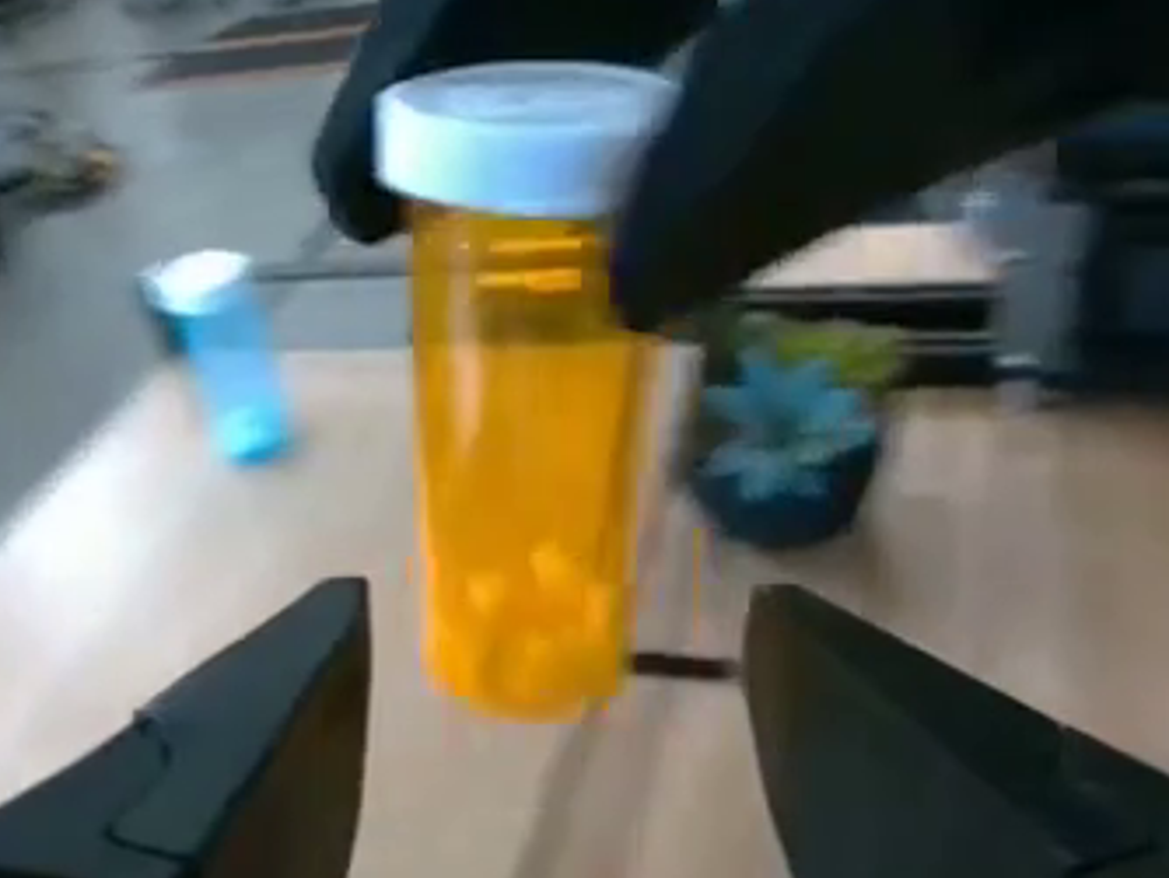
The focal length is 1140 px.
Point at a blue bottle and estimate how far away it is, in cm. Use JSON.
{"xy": [201, 288], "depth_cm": 33.3}
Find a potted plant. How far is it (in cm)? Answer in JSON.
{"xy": [792, 393], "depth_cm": 42.6}
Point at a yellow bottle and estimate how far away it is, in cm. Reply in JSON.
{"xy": [544, 411], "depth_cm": 11.8}
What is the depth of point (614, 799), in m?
0.401
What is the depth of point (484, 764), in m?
0.239
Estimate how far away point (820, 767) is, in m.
0.090
